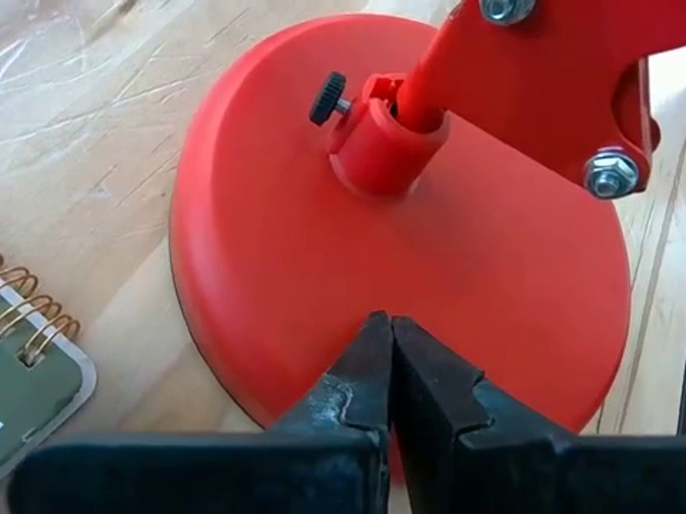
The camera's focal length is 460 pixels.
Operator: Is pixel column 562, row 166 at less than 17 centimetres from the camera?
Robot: Yes.
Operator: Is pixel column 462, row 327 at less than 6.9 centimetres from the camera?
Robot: No.
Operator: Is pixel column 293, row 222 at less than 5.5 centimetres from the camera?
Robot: No.
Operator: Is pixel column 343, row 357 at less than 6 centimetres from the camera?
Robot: No.
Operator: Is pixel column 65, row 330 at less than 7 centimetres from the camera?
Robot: No.
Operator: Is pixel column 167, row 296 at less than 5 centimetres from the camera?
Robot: No.
